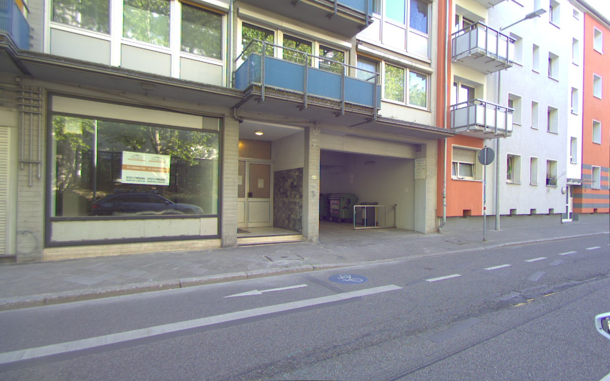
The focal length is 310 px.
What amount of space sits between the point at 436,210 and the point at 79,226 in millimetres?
11448

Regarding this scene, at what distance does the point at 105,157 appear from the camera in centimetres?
1696

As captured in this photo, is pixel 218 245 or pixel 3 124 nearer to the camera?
pixel 3 124

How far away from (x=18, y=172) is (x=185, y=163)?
262 inches

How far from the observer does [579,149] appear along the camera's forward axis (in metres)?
18.8

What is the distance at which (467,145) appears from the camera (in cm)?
1323

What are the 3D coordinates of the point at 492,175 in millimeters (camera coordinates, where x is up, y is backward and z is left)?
(743, -14138, -8381)

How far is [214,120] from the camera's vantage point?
8.11m

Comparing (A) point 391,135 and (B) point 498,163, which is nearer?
(A) point 391,135

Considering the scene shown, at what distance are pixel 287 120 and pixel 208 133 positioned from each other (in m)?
2.25

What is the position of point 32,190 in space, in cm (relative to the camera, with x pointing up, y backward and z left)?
(4, -622, 547)

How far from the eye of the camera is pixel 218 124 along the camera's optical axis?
813 centimetres

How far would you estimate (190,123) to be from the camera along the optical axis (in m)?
7.80

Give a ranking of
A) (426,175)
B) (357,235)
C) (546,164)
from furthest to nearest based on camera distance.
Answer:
1. (546,164)
2. (426,175)
3. (357,235)

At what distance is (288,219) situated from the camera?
10.3 meters

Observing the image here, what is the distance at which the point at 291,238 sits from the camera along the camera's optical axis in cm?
951

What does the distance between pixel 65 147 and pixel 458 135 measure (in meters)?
14.6

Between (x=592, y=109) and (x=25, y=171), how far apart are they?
27452 mm

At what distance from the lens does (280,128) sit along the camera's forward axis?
9816 millimetres

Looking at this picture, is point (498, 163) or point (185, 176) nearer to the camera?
point (185, 176)

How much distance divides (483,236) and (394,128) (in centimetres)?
491

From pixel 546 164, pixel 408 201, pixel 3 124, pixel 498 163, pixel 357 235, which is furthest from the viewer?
pixel 546 164

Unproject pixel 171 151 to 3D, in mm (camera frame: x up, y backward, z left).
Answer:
(1603, -12532, 5432)
